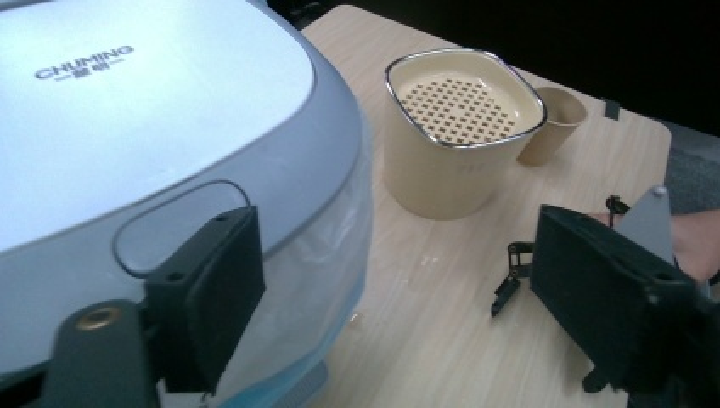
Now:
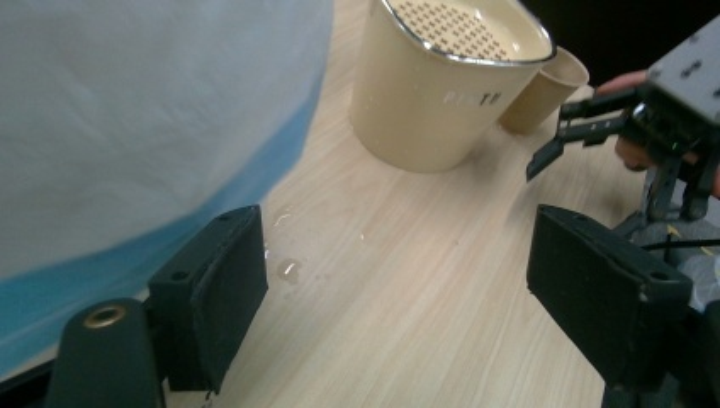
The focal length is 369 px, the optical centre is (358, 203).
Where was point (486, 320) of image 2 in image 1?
[518, 343]
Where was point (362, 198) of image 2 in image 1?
[403, 251]
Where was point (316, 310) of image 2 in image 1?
[380, 351]
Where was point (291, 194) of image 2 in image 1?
hidden
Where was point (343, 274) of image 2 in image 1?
[397, 319]
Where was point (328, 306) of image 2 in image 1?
[389, 347]
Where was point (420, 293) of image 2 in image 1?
[460, 327]
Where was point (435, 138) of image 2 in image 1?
[456, 195]
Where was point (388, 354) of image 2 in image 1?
[439, 380]
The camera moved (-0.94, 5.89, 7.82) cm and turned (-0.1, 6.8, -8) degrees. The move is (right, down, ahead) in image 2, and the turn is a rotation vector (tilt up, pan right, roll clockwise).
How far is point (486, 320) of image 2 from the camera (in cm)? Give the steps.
Same point in image 1: (518, 343)
Lens distortion: small
Without the rotation = (518, 343) rotated by (0.1, -6.8, 8) degrees = (449, 354)
Disparity in x = 449 - 486 = -37 px
Pixels from centre = 449 - 358 = 91 px
Depth = (focal length × move right - pixels from centre × move ahead) / disparity = (369 × (-0.94) - 91 × 7.82) / (-37) = (-346.86 - 711.62) / (-37) = -1058.48 / (-37) = 28.6 cm
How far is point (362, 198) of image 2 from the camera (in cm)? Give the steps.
Same point in image 1: (403, 251)
Lens distortion: small
Without the rotation = (403, 251) rotated by (0.1, -6.8, 8) degrees = (352, 253)
Disparity in y = 253 - 198 = 55 px
Pixels from centre = 253 - 203 = 50 px
Depth = (focal length × move down - pixels from centre × move ahead) / disparity = (369 × 5.89 - 50 × 7.82) / 55 = (2173.41 - 391) / 55 = 1782.41 / 55 = 32.4 cm
